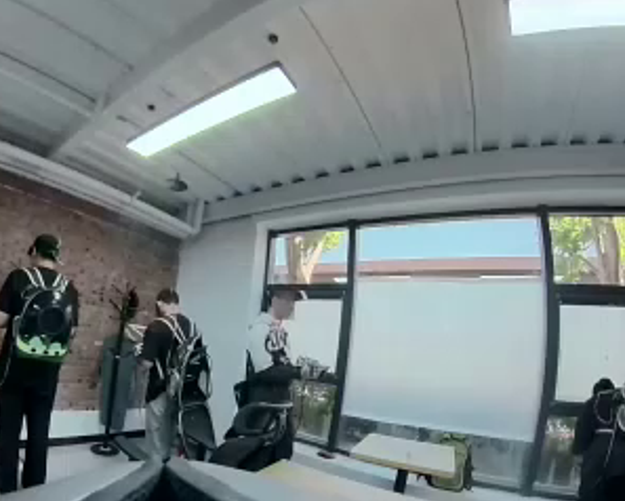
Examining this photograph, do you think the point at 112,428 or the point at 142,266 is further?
the point at 142,266

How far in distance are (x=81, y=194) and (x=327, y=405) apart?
10.437 ft

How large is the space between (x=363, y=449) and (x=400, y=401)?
107.0 centimetres

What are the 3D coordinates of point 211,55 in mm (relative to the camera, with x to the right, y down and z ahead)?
(-511, -1206, 1785)

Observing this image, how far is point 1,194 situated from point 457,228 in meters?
4.118

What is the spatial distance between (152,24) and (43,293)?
1.675 metres

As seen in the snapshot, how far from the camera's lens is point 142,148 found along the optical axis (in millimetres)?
2016

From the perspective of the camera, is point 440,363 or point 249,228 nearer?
point 440,363

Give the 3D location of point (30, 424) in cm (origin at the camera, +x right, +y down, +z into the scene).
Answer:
(-160.1, 104.7, 119.2)

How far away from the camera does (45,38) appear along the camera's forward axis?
1.340 metres

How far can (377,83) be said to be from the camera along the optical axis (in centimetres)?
210.3

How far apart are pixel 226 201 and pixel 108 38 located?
2.323 metres

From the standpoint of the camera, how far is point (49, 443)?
1899 millimetres

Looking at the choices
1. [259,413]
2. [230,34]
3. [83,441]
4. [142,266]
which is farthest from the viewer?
[142,266]

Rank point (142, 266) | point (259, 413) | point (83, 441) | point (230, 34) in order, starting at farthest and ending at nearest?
point (142, 266) > point (83, 441) > point (230, 34) > point (259, 413)

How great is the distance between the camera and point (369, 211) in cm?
323.3

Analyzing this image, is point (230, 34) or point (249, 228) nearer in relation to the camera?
point (230, 34)

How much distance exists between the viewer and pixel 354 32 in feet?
5.680

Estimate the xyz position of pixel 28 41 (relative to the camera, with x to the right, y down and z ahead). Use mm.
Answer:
(-1555, -1442, 1304)

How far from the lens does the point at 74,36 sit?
1414 millimetres

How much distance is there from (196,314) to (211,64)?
269.1 centimetres

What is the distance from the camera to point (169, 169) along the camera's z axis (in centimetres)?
300.4

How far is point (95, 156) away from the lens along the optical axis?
261.3 centimetres
